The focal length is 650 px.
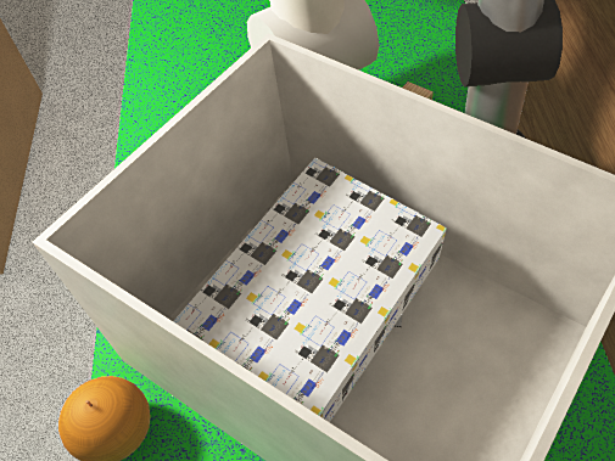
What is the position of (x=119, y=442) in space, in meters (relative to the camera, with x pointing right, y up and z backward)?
(-0.166, -0.189, -0.592)

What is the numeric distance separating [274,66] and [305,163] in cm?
13.9

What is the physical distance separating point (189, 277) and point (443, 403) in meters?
0.30

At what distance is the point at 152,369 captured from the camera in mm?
623

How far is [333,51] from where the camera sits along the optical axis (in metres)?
0.74

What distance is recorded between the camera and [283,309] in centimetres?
59.0

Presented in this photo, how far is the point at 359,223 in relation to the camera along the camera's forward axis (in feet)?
2.08

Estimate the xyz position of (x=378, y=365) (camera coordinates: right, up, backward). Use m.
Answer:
(0.073, -0.139, -0.663)

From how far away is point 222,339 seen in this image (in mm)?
578

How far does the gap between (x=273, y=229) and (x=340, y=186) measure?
8.2 centimetres

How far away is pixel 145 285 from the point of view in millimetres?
658

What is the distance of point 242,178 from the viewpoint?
71.9cm

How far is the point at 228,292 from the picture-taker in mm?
602

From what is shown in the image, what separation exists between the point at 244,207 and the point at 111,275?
189 mm

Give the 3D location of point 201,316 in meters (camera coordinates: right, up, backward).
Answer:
(-0.095, -0.077, -0.591)

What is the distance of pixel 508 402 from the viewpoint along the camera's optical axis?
62.7 cm
